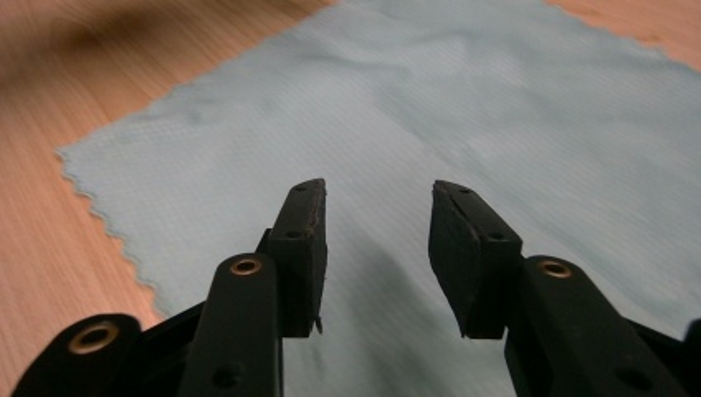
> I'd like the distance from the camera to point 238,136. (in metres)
0.164 m
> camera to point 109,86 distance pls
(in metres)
0.187 m
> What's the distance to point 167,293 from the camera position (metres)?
0.127 m
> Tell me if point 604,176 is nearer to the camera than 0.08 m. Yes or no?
No
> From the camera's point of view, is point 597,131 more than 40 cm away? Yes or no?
No
